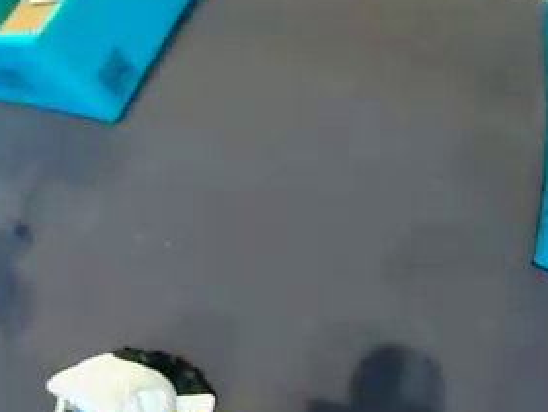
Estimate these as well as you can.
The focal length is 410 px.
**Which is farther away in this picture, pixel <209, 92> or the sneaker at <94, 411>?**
pixel <209, 92>

